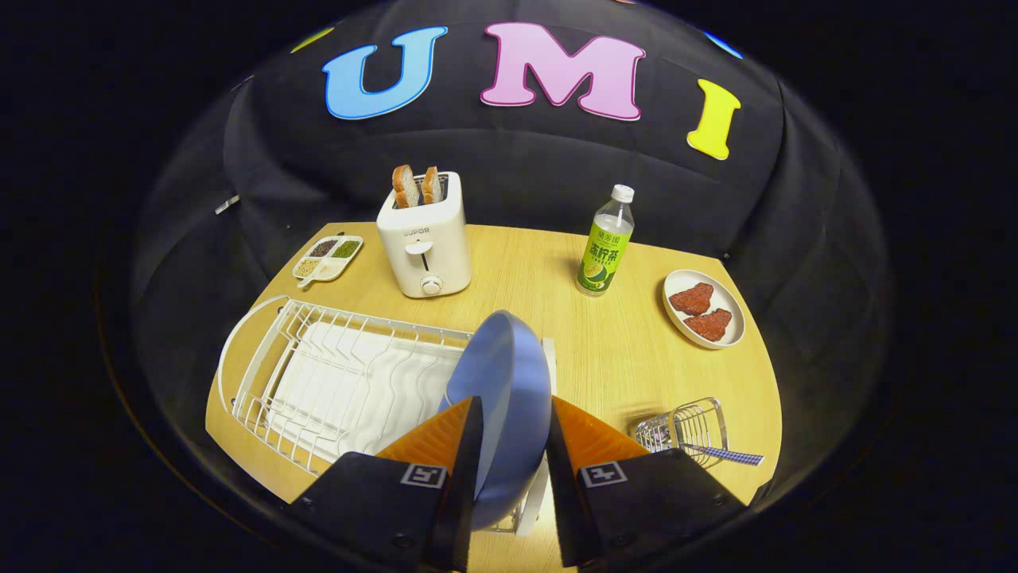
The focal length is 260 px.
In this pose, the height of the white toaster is 166 millimetres.
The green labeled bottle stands 206 millimetres high.
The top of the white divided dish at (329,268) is 19 millimetres above the work surface.
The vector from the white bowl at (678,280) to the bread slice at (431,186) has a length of 487 millimetres.
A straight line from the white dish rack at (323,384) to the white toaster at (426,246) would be 277 millimetres long.
